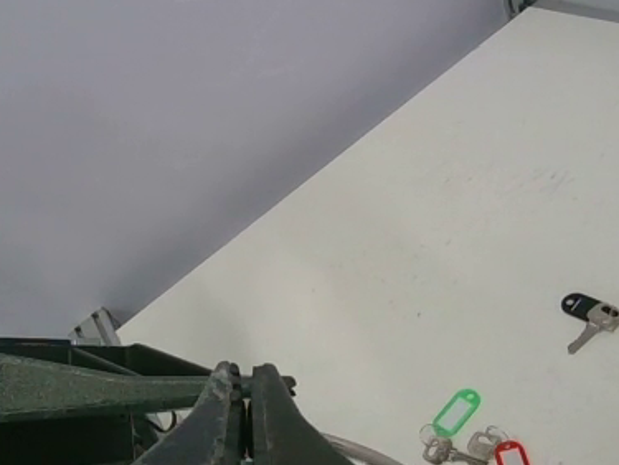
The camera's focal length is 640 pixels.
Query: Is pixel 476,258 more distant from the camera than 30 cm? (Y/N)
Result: Y
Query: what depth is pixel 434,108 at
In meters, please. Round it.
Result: Looks like 0.85 m.
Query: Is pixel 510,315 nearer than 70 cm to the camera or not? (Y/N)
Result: Y
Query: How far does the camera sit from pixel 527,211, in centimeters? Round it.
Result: It's about 66 cm away.
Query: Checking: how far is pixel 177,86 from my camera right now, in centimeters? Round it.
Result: About 78 cm from the camera.
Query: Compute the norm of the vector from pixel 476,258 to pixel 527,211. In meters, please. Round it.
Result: Looks like 0.07 m.
